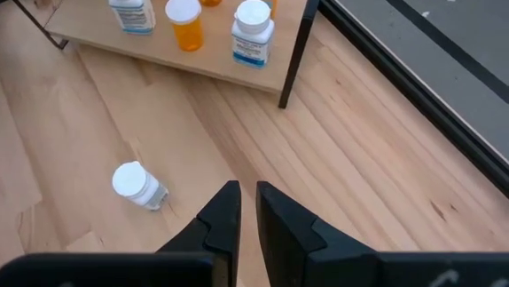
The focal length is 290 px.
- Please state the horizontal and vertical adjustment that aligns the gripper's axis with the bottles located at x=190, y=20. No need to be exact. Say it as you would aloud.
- five centimetres left, seven centimetres up
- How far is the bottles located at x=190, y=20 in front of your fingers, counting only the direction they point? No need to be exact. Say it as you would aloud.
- thirty centimetres
